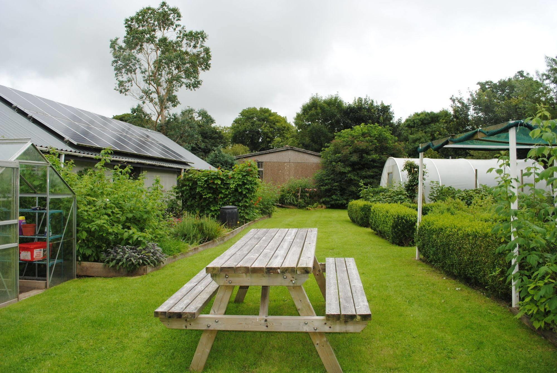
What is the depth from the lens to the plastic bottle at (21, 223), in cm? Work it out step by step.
Edge pixels: (22, 215), (22, 235)
Real size parallel to the image plane ≈ 30.3 cm
Size in pixels = 235 - 215 = 20 px
Focal length ≈ 340 px
Distance = focal length · real size / size in pixels = 340 · 30.3 / 20 = 515.1 cm
